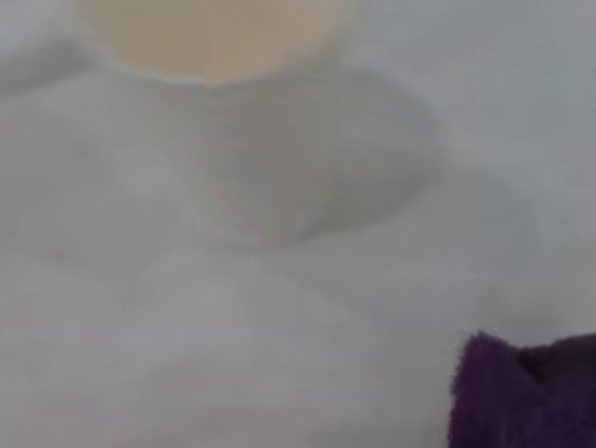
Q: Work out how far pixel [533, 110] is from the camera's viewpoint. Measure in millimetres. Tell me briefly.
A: 262 mm or so.
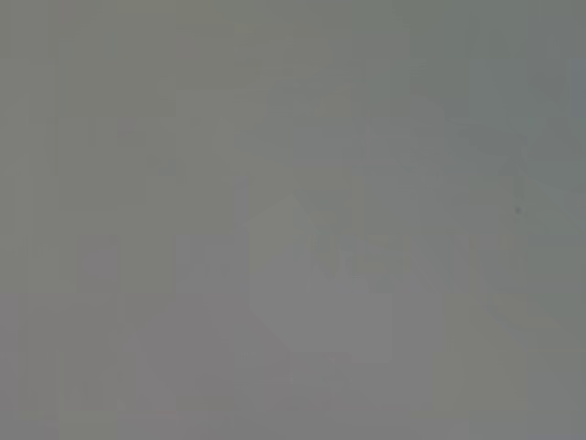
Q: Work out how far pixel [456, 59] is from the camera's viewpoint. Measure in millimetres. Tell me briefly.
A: 291 mm or so.
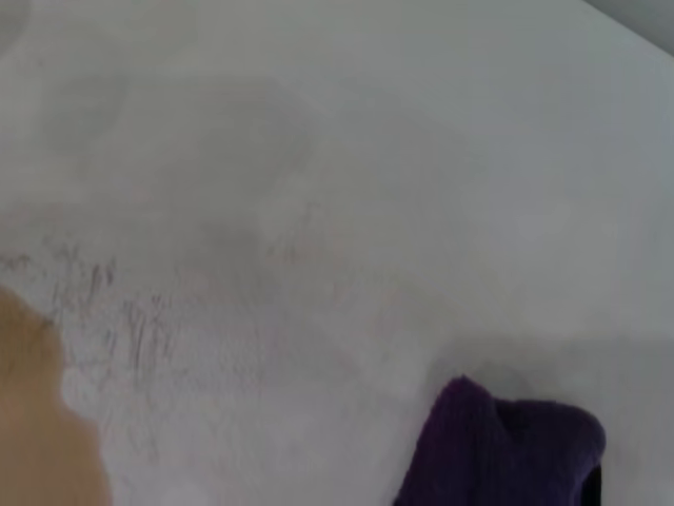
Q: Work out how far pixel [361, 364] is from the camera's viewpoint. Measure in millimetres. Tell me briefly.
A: 212 mm or so.
